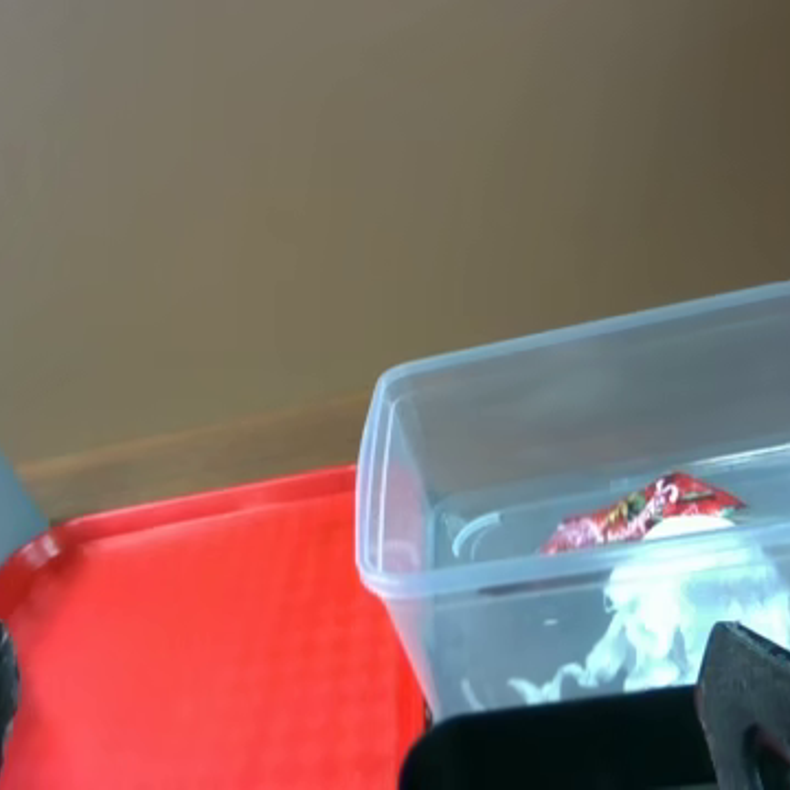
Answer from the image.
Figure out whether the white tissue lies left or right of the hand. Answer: right
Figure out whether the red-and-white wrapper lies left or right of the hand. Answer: right
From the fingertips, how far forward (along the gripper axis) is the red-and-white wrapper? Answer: 235mm
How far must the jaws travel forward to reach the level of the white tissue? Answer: 112mm
